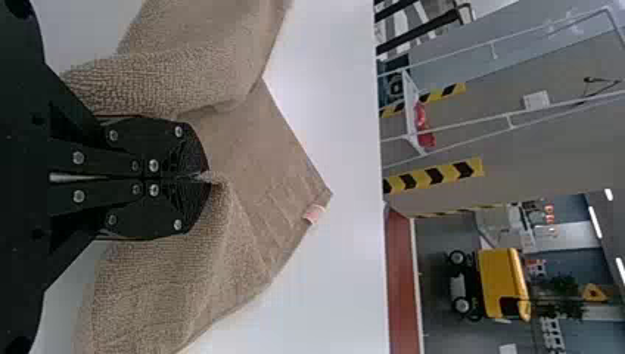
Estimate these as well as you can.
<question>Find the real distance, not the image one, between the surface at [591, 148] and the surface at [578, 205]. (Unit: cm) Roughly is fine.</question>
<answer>About 1223 cm.</answer>
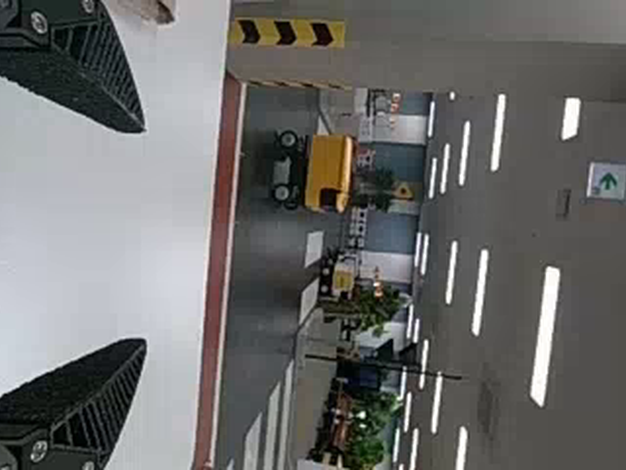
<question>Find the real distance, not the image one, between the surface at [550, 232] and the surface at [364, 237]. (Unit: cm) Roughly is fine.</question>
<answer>About 1029 cm.</answer>
